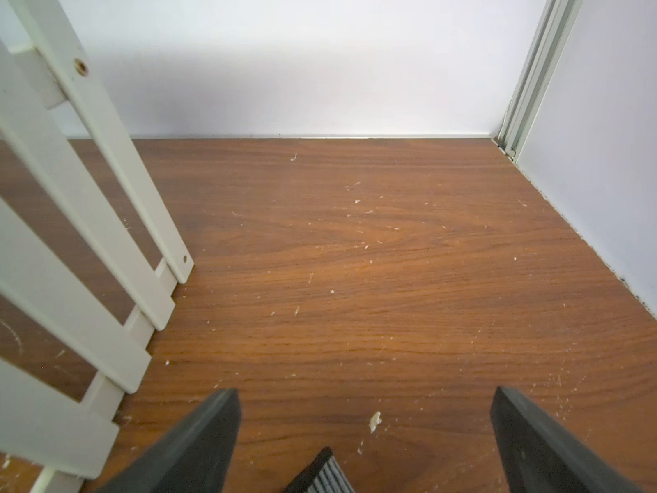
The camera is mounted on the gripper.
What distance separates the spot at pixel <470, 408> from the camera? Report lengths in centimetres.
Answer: 15.6 centimetres or so.
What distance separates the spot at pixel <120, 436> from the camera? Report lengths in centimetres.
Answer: 16.3 centimetres or so.
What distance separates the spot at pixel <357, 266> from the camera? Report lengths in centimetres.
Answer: 24.5 centimetres or so.
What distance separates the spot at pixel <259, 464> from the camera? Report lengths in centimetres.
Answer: 14.8 centimetres or so.
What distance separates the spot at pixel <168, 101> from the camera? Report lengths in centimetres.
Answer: 44.9 centimetres or so.
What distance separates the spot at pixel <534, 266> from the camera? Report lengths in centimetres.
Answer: 23.5 centimetres or so.
